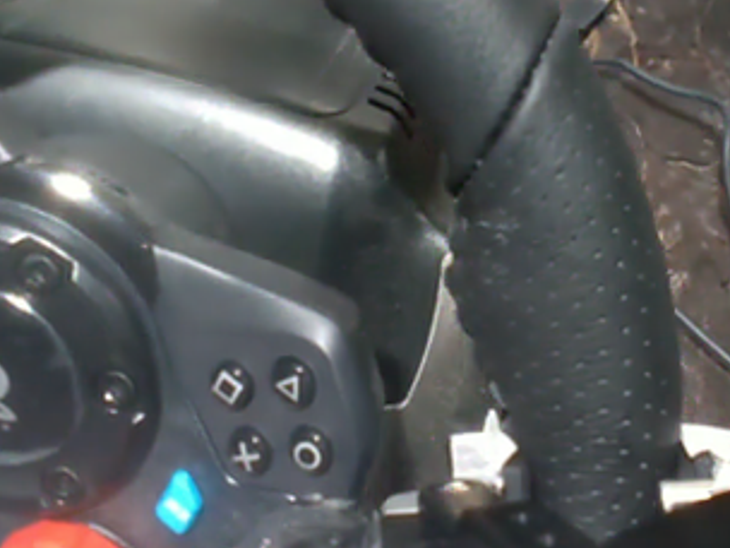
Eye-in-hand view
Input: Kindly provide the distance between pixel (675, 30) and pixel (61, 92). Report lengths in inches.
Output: 11.8 in
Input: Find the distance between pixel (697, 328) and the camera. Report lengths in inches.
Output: 16.1 in
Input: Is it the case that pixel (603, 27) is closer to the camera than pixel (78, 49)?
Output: no
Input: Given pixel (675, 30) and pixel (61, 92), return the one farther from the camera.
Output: pixel (675, 30)
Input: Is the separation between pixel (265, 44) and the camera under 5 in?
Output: no
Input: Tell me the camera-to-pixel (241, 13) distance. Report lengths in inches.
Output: 12.1 in
